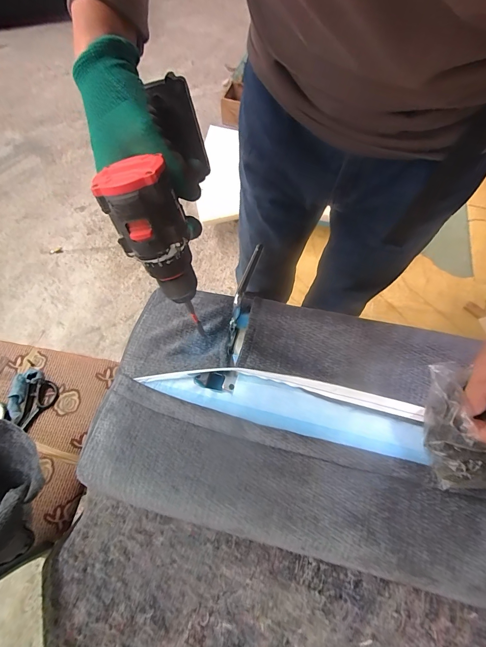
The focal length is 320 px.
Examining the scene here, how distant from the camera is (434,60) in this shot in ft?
0.709

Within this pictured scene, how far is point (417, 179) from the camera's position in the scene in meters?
0.415

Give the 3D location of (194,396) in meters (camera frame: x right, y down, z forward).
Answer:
(-0.063, 0.095, 0.418)

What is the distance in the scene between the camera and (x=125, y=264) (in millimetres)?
1368

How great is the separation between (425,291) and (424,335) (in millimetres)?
978

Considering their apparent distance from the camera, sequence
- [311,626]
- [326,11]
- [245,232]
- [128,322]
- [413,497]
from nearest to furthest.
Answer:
[326,11] < [413,497] < [311,626] < [245,232] < [128,322]

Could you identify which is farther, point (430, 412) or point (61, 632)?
point (61, 632)

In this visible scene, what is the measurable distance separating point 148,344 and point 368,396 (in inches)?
11.78

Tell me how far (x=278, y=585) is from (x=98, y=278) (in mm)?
1216

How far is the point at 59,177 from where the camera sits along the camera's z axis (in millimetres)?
1504

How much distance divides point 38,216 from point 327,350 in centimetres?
149.0

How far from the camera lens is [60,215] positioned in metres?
1.406

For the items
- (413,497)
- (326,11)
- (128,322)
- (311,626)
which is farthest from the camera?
(128,322)

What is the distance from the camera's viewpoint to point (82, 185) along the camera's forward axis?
1.535m

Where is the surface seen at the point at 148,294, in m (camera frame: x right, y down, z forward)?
(-0.392, -0.121, 1.342)

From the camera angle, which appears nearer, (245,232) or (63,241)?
(245,232)

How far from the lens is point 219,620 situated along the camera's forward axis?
1.348 ft

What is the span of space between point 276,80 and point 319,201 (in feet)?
0.536

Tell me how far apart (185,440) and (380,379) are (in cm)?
26.0

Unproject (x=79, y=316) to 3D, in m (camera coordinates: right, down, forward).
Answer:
(-0.629, -0.025, 1.242)

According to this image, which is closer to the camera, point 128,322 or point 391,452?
point 391,452

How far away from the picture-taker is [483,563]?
332 millimetres

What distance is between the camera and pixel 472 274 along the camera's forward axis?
1328mm
